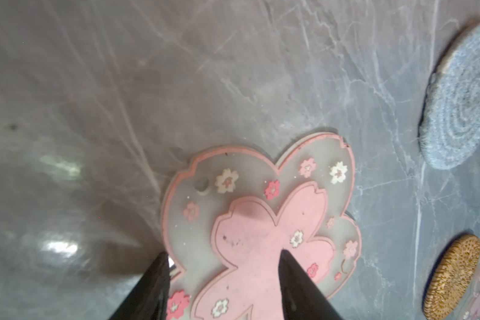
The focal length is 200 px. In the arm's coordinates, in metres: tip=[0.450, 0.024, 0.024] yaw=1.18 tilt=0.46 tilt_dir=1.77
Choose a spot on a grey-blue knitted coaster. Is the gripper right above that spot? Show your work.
Grey-blue knitted coaster: pixel (466, 86)
Spot straight below the gripper: (214, 247)
Error right in the image ~ 0.203 m
Error up in the image ~ 0.077 m
Image right, in the arm's axes = (cos(yaw), sin(yaw)) = (cos(1.18), sin(1.18)) = (0.381, 0.925)
Image up, in the arm's axes = (-sin(yaw), cos(yaw)) = (-0.925, 0.381)
Move = error right * image right + error up * image up = 0.203 * (0.381, 0.925) + 0.077 * (-0.925, 0.381) = (0.006, 0.217) m
Target = tip + move = (0.450, 0.024) + (0.006, 0.217) = (0.456, 0.241) m
Length of the move = sqrt(0.006**2 + 0.217**2) = 0.217 m
Lined up (within 0.02 m)? 0.217 >= 0.02, so no
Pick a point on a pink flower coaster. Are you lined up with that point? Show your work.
Pink flower coaster: pixel (259, 207)
Spot straight below the gripper: (214, 247)
Error right in the image ~ 0.026 m
Error up in the image ~ 0.016 m
Image right, in the arm's axes = (cos(yaw), sin(yaw)) = (cos(1.18), sin(1.18)) = (0.381, 0.925)
Image up, in the arm's axes = (-sin(yaw), cos(yaw)) = (-0.925, 0.381)
Move = error right * image right + error up * image up = 0.026 * (0.381, 0.925) + 0.016 * (-0.925, 0.381) = (-0.005, 0.030) m
Target = tip + move = (0.450, 0.024) + (-0.005, 0.030) = (0.445, 0.054) m
Length of the move = sqrt((-0.005)**2 + 0.030**2) = 0.030 m
Lined up (within 0.02 m)? 0.030 >= 0.02, so no
